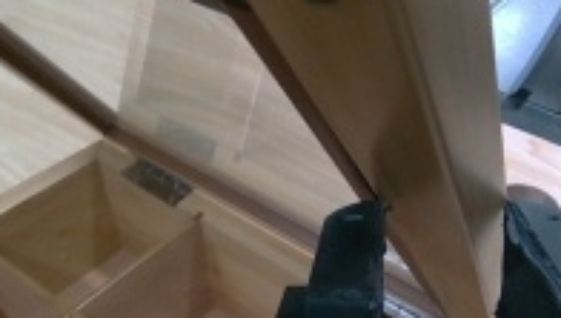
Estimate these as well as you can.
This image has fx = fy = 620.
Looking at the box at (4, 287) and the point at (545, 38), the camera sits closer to the box at (4, 287).
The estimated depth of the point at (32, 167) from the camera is 44.3 centimetres.
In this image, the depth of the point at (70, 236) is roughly 33.6 centimetres.
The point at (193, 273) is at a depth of 30.7 centimetres.
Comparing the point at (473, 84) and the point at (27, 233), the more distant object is the point at (27, 233).
